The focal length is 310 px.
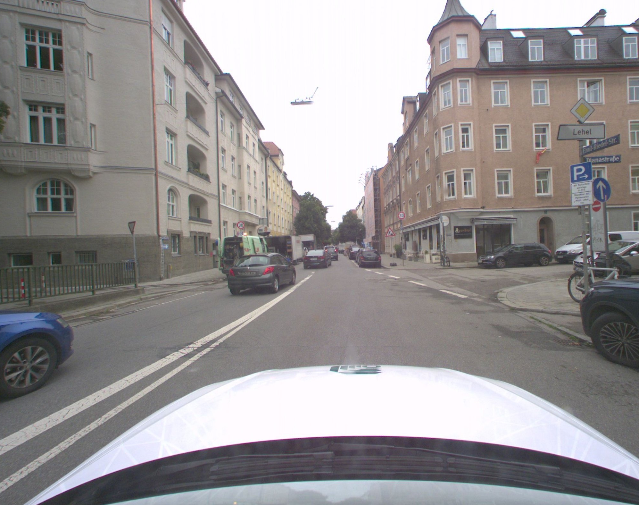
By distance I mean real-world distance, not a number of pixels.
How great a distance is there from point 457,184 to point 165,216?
2006 centimetres

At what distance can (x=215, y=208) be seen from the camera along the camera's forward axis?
95.9 feet

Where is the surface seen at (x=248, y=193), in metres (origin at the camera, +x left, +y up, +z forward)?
(8.07, 6.86, 37.36)

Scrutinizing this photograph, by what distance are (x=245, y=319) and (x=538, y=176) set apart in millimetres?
24307

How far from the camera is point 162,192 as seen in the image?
822 inches

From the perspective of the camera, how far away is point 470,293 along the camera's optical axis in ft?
31.5

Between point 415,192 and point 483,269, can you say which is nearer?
point 483,269

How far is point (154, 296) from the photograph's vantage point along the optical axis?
12.3 m

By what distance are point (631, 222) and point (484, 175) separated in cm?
1167

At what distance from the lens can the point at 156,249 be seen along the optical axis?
782 inches

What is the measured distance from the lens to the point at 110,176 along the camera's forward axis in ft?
63.3

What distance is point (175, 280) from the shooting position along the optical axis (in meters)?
20.0

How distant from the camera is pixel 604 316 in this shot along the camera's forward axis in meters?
3.76

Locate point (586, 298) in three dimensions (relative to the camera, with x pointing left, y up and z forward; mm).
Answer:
(-3805, -643, 4047)

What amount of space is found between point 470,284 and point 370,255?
41.0 feet

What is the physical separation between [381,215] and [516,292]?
5044cm

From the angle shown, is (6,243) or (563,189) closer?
(6,243)

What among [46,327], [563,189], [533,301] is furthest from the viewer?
[563,189]

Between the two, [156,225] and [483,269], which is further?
[156,225]

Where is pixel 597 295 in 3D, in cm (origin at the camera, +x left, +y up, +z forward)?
(-383, -59, 390)

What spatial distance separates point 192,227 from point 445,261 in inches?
729

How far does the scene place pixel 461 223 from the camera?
72.4ft

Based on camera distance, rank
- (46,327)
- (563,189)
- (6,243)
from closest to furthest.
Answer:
1. (46,327)
2. (6,243)
3. (563,189)
